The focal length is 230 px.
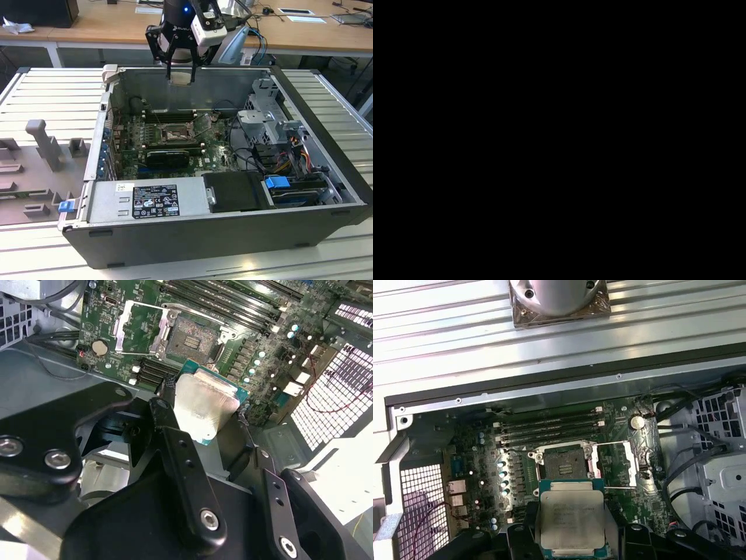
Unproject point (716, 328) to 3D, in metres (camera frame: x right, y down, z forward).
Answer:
(0.252, -0.149, 0.363)

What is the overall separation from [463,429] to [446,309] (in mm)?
210

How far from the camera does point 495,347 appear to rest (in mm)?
378

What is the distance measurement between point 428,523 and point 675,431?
13.94 inches

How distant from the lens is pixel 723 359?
0.194 metres

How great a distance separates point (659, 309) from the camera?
374 mm

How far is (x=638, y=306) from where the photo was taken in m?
0.377

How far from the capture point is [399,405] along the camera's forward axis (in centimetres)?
19.8

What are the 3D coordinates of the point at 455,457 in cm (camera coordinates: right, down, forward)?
(-15.0, 5.1, 33.7)

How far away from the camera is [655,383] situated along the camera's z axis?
27.7 cm

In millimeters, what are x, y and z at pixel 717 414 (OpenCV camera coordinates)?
(208, -10, 298)

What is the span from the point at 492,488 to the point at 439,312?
0.304 meters

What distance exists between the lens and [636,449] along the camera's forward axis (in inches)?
13.28

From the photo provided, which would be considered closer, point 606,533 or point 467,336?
point 606,533

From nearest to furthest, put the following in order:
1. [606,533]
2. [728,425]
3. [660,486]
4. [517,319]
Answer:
[606,533], [728,425], [660,486], [517,319]

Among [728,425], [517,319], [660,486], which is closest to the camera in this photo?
[728,425]

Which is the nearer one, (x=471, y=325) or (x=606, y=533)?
(x=606, y=533)

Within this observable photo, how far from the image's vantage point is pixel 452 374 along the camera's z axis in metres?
0.377

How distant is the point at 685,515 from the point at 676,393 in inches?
7.21

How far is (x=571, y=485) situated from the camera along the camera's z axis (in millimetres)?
164

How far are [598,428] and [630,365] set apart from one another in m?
0.149

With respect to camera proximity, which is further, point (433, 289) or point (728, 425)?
point (433, 289)

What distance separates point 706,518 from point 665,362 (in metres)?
0.278
